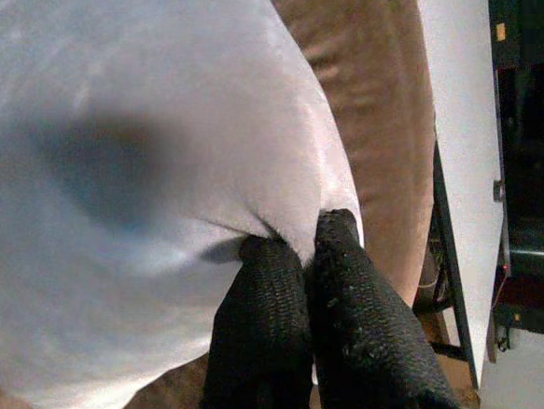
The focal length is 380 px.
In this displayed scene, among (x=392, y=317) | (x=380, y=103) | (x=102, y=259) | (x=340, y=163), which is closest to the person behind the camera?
(x=392, y=317)

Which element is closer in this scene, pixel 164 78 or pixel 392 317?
pixel 392 317

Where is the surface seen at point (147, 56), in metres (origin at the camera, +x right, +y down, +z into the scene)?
(-0.033, -0.039, 0.101)

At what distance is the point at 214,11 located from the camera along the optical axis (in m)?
0.092

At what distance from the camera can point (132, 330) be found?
131mm

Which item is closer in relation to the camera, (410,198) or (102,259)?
(102,259)

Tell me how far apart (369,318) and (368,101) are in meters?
0.411

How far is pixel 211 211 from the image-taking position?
0.281ft

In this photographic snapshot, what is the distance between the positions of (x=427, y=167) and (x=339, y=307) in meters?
0.456

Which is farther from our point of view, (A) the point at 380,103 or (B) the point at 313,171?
(A) the point at 380,103

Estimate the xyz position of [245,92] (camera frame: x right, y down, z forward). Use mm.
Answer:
(-6, -25, 85)

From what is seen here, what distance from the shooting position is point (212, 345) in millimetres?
65

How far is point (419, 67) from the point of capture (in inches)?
17.35

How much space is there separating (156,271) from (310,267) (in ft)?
0.165

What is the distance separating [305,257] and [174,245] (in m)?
0.038

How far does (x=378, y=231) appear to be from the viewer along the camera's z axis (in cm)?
48.2

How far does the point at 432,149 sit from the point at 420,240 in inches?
4.61

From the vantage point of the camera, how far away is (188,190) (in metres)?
0.089

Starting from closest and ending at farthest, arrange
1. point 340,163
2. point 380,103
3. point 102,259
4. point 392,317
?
point 392,317
point 340,163
point 102,259
point 380,103

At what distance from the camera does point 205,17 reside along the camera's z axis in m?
0.093

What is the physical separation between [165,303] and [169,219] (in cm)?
3.3

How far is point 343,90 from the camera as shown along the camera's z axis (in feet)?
1.417

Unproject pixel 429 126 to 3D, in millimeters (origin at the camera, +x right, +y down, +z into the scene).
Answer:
(191, -95, 467)
